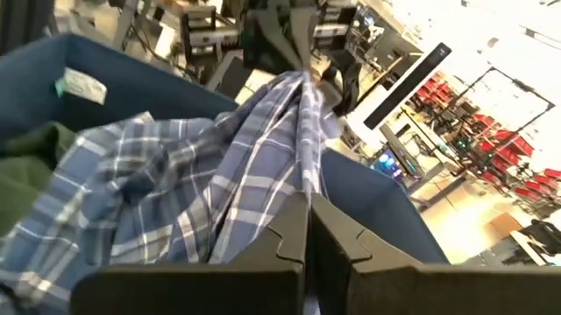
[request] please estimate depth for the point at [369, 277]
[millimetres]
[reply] approximately 53 mm
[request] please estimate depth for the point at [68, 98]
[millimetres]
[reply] approximately 378 mm
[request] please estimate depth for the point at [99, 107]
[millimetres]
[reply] approximately 394 mm
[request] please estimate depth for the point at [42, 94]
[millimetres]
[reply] approximately 338 mm
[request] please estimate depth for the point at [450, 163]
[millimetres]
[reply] approximately 3089 mm
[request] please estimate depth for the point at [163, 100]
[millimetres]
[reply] approximately 416 mm
